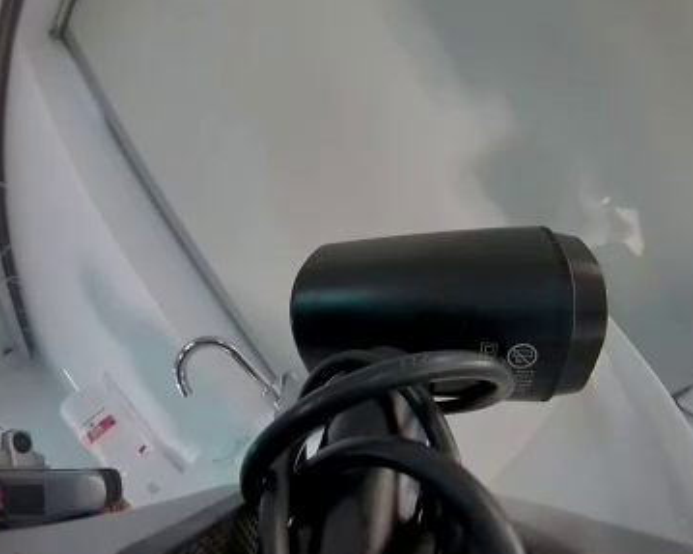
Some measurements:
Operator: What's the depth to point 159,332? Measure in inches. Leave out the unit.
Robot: 27.8
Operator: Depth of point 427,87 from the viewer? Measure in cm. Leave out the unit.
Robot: 42.4
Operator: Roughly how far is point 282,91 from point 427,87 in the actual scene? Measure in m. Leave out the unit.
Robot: 0.263
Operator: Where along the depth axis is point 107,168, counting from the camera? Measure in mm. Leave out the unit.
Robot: 705
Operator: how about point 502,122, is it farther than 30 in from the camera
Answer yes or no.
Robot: no
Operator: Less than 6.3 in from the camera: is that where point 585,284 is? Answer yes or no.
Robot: yes
